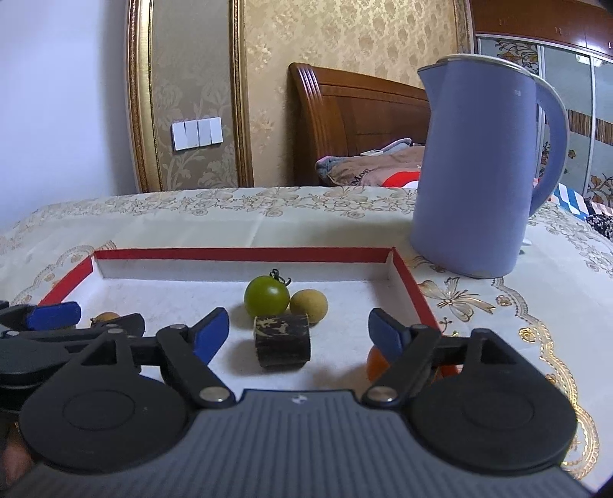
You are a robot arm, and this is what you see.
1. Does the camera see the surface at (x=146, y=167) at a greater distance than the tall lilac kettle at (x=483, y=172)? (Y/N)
Y
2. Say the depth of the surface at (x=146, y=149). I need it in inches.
29.8 inches
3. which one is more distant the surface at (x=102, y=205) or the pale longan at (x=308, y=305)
The surface at (x=102, y=205)
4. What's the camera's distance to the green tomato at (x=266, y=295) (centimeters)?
20.6 centimeters
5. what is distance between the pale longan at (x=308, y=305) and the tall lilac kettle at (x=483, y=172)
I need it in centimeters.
21.2 centimeters
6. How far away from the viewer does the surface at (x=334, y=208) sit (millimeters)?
446 millimeters
